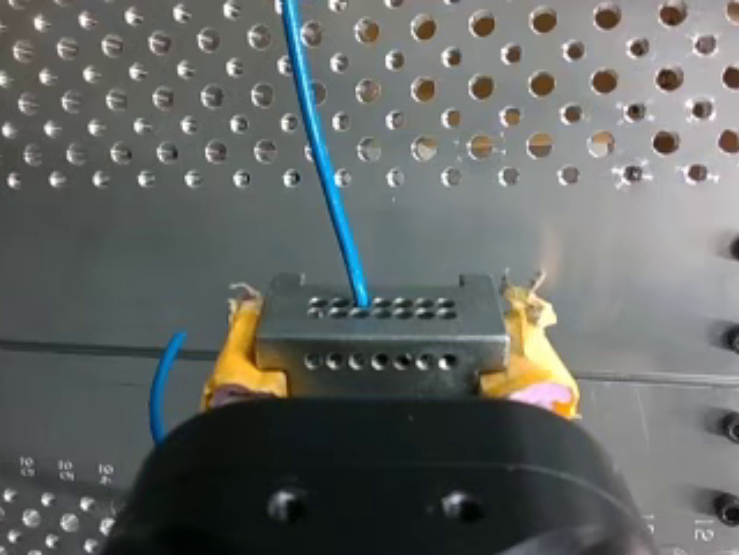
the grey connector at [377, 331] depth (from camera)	11.9cm
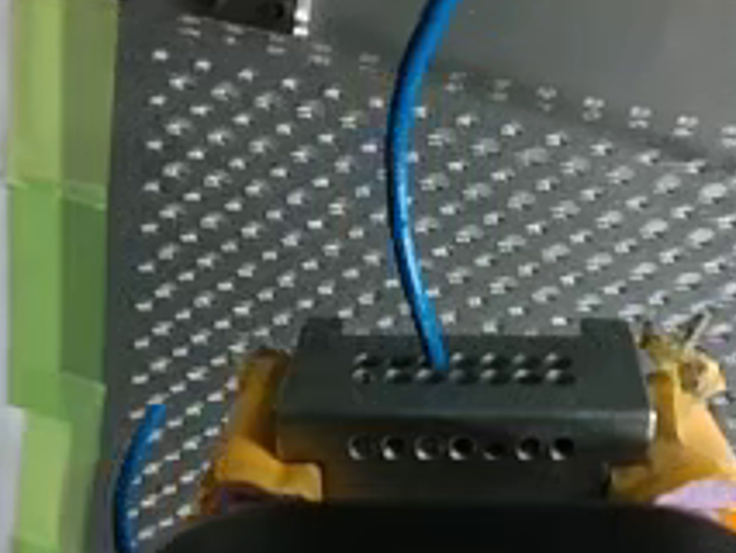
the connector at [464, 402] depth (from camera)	11.8cm
